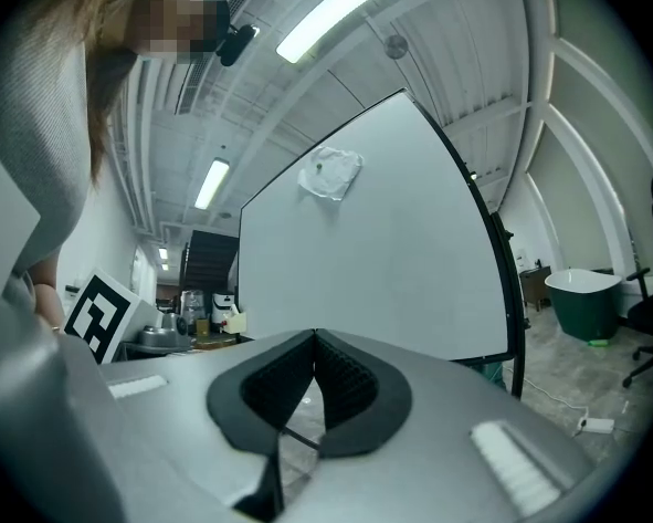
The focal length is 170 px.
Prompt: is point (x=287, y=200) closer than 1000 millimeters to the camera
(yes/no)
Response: Yes

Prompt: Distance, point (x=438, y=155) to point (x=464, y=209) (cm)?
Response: Straight line: 16.6 centimeters.

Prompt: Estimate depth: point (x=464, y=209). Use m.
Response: It's about 0.317 meters away.

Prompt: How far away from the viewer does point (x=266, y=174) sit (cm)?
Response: 205.9 centimeters or so.

